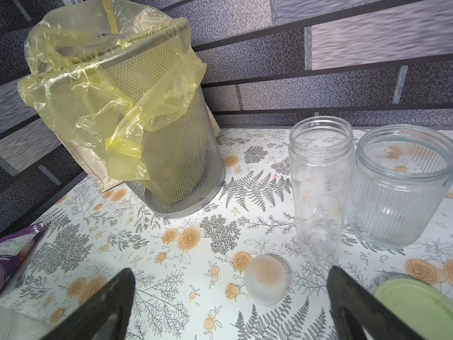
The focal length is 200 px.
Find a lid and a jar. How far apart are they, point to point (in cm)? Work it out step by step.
Lid: at (422, 307), depth ≈ 20.2 cm
Jar: at (407, 156), depth ≈ 20.1 cm
Gap in the image plane ≈ 14.7 cm
Depth gap = 20.2 - 20.1 = 0.1 cm
Straight-line distance = sqrt(gap in the image plane^2 + depth gap^2) = sqrt(14.7^2 + 0.1^2) = 14.7 cm
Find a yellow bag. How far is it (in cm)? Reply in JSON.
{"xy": [90, 32], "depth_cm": 33.8}
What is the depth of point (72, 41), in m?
0.319
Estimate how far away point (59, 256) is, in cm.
40.3
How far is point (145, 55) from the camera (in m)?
0.220
